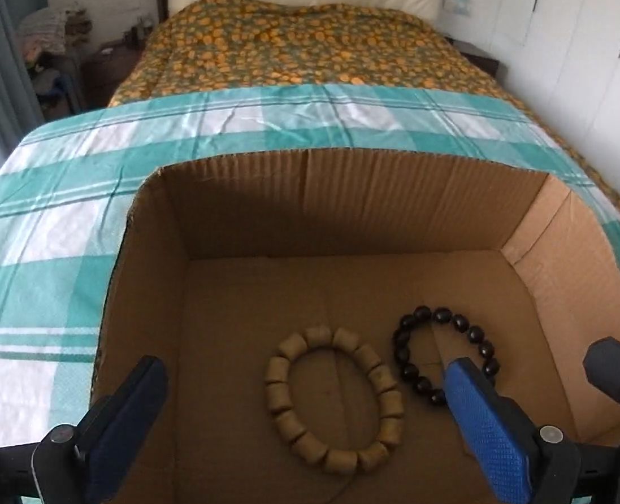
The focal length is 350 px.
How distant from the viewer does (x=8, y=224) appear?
0.28 m

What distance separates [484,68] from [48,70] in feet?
9.03

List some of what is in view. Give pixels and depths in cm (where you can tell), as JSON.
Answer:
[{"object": "black-bead bracelet", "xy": [442, 356]}, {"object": "open cardboard box", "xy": [364, 204], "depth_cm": 23.3}, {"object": "teal-and-white checked tablecloth", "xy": [40, 250], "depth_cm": 26.0}, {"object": "tan wooden-bead bracelet", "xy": [333, 400]}]

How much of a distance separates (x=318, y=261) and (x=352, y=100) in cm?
31.5

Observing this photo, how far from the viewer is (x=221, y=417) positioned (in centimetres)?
18.2

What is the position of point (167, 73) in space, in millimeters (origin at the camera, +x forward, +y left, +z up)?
(1285, 615, 779)

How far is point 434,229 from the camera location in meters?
0.26

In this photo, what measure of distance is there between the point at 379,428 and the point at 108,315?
0.16 metres

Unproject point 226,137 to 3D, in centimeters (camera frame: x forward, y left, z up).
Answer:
(38.5, 9.7, 13.4)

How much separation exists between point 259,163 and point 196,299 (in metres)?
0.10

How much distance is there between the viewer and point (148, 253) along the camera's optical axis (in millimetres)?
180

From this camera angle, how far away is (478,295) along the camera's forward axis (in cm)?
25.3

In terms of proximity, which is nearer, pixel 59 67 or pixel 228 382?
pixel 228 382

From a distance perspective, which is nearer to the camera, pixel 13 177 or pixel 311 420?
pixel 311 420

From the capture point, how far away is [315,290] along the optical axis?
247mm

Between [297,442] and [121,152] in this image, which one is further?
[121,152]

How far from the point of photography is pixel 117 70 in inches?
66.48

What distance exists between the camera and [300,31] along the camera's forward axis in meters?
1.55
